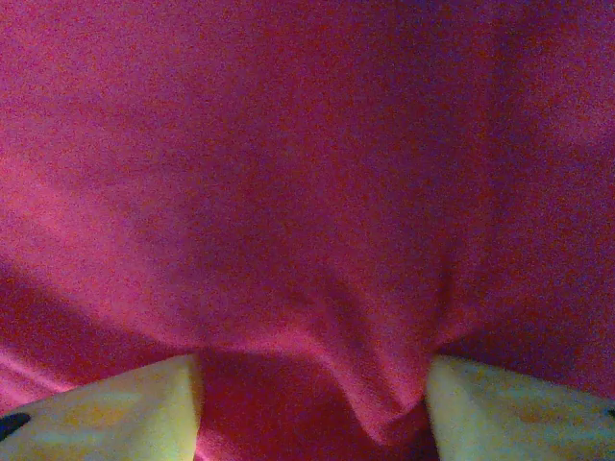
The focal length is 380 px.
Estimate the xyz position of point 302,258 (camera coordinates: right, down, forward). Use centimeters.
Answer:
(-0.1, 0.5, 8.3)

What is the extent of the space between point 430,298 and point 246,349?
1.76 inches

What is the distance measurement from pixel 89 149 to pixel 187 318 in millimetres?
45

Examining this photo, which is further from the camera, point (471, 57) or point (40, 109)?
point (40, 109)

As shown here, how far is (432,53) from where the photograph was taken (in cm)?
6.2

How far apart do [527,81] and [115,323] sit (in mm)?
101

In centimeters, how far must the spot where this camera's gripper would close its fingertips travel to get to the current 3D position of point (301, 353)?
0.7

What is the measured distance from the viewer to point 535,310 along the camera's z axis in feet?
0.257

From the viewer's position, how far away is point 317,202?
7.8 centimetres

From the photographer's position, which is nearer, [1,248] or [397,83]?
[397,83]

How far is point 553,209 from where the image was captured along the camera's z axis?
0.071m

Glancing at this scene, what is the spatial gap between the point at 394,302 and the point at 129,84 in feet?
0.234

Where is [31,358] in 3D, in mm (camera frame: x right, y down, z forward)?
(-70, 31, 94)

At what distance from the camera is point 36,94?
82mm

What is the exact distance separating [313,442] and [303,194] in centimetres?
6.5

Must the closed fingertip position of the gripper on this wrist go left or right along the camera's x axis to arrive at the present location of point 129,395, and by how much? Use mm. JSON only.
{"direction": "left", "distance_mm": 36}

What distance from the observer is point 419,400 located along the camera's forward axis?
8.8 centimetres

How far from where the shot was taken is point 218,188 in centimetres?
8.1

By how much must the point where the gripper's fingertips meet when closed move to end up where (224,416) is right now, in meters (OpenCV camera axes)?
(-0.023, 0.012, 0.002)

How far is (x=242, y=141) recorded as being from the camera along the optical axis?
0.076 metres

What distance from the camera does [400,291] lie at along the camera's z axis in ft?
0.265

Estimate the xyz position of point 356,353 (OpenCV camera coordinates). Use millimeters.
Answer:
(11, 28, 88)

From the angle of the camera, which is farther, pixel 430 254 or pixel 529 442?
pixel 430 254

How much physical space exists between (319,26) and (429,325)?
0.209ft
